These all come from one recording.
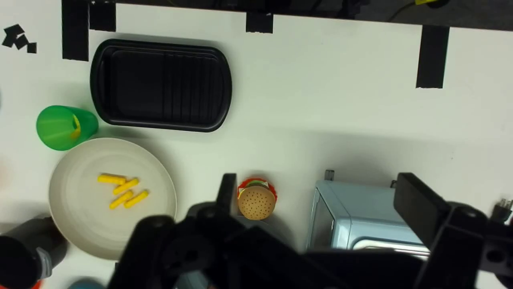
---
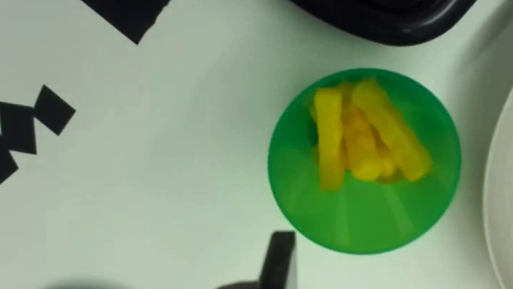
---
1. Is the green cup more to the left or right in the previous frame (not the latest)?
Left.
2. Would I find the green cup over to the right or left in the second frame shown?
Right.
